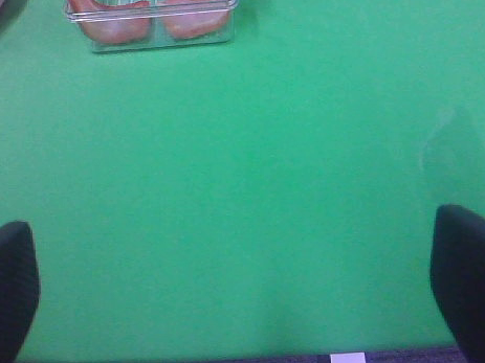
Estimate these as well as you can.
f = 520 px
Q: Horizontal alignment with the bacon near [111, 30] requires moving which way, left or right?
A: left
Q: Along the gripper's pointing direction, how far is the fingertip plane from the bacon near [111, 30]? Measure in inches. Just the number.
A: 12.4
